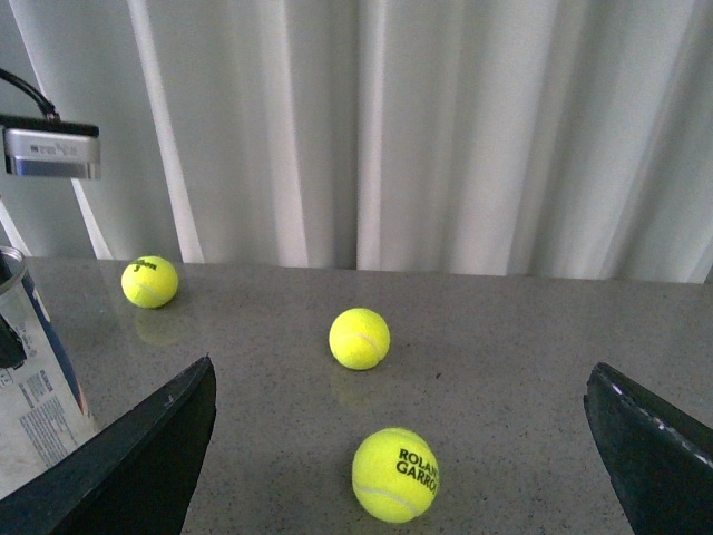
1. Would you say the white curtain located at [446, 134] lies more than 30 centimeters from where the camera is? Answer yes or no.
yes
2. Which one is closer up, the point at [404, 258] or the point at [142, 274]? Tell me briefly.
The closer one is the point at [142, 274].
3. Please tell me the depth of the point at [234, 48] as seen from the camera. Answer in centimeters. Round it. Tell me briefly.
Approximately 55 centimeters.
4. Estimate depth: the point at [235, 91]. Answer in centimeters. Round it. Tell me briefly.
Depth: 58 centimeters.
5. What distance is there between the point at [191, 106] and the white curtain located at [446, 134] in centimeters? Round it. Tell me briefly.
They're about 34 centimeters apart.
